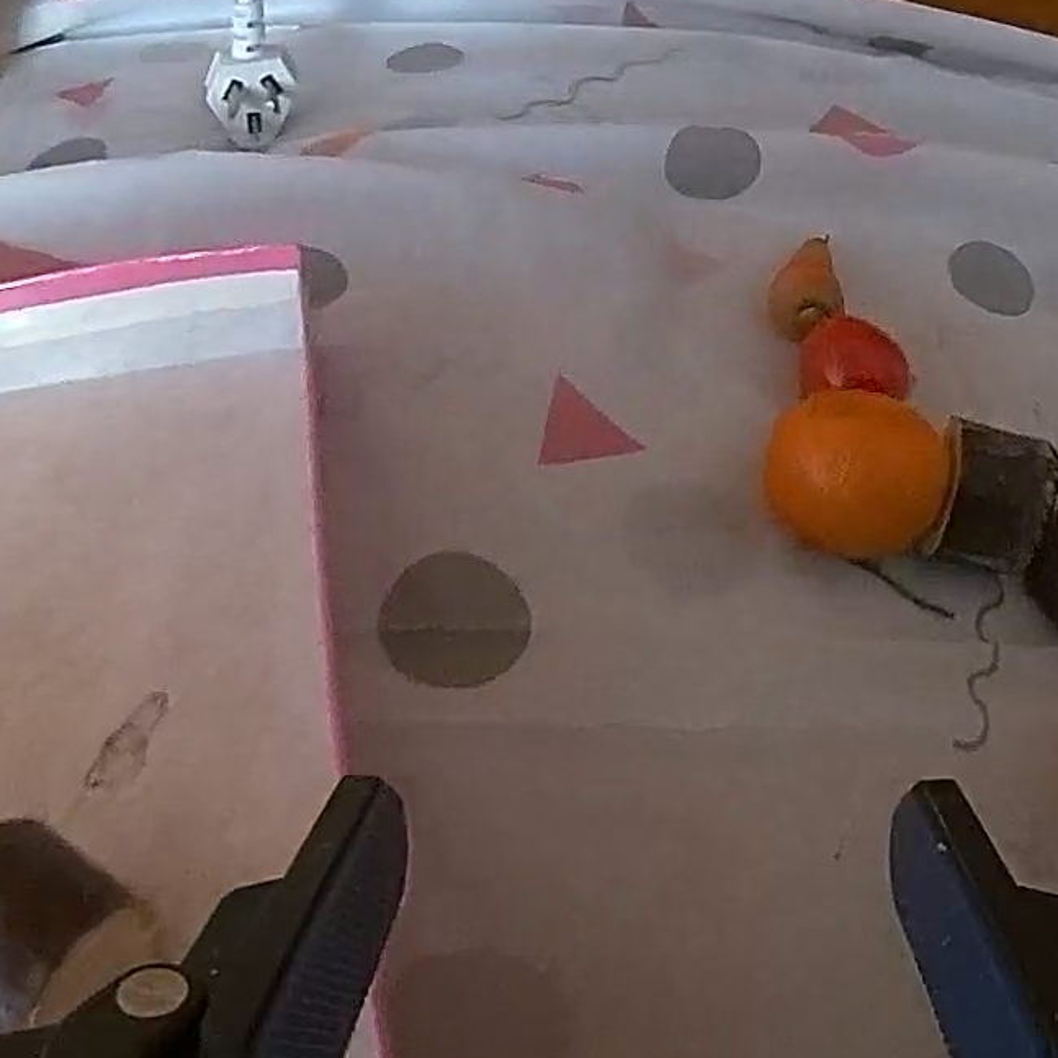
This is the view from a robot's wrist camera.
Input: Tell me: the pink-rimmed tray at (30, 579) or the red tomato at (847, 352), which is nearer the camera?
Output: the pink-rimmed tray
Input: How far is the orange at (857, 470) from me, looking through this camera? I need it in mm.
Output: approximately 209 millimeters
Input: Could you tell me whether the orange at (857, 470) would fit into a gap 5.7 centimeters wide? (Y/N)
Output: Y
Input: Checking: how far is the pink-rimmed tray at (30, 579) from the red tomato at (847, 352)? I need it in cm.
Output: approximately 20.0 centimeters
